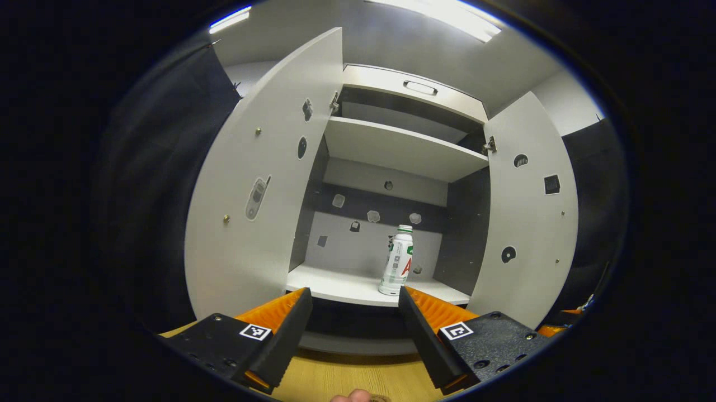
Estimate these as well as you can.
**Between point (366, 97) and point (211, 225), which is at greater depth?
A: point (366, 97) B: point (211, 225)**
A: point (366, 97)

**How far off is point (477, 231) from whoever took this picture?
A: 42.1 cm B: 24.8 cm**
A: 42.1 cm

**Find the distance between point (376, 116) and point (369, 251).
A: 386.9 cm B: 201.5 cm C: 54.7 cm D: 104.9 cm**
C: 54.7 cm

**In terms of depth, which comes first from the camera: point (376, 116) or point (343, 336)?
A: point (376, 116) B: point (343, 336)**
B: point (343, 336)

